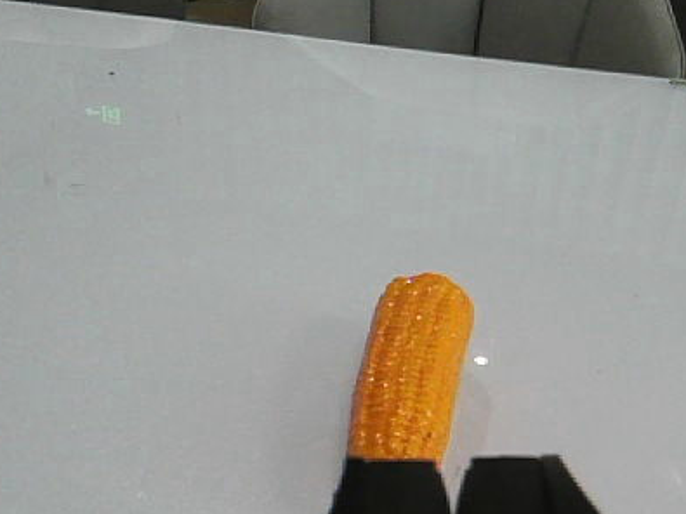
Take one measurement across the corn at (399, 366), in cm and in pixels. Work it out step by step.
Physical size ≈ 4.0 cm
Endpoints: (363, 359), (459, 378)
Apparent size = √((459 - 363)² + (378 - 359)²) = 98 px
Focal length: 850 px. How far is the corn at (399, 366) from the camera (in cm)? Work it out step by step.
Depth = focal length · physical size / apparent size = 850 · 4.0 / 98 = 34.7 cm
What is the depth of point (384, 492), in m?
0.10
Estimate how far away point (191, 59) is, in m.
0.77
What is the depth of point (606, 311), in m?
0.47
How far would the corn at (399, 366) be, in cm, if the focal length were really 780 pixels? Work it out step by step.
Depth = focal length · physical size / apparent size = 780 · 4.0 / 98 = 31.8 cm
